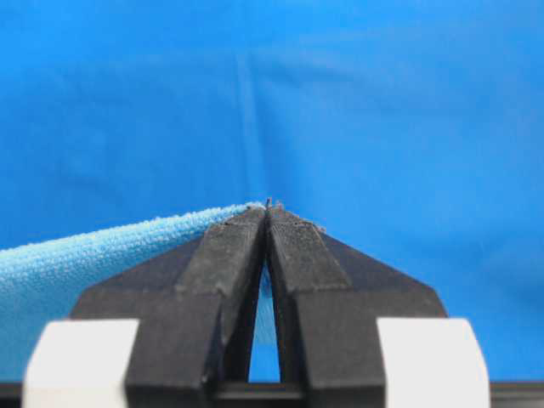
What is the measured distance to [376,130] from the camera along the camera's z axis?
0.342 meters

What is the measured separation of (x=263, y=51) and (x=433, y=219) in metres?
0.155

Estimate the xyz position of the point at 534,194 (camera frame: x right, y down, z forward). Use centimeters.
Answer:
(16.1, -0.4, 31.9)

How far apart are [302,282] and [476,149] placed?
269 millimetres

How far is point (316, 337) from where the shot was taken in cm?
8.1

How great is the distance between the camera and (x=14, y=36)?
14.29 inches

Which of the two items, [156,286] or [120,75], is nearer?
[156,286]

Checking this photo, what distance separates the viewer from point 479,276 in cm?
30.2

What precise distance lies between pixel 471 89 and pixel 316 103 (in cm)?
10.0

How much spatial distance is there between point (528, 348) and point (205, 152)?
213 millimetres

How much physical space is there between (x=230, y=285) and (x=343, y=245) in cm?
3.4

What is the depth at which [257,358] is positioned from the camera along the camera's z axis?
289mm

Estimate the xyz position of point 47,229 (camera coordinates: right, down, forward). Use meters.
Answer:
(-0.126, 0.017, 0.316)

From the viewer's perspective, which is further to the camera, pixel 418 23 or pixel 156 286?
pixel 418 23

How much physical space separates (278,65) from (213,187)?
0.313 ft

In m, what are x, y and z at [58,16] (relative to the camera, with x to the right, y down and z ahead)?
(-0.139, -0.125, 0.367)

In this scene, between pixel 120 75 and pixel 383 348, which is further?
pixel 120 75

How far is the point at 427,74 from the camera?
0.353 meters

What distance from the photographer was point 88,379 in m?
0.070

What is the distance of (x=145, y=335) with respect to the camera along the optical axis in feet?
0.262

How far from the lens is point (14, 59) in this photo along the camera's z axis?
35.9 centimetres
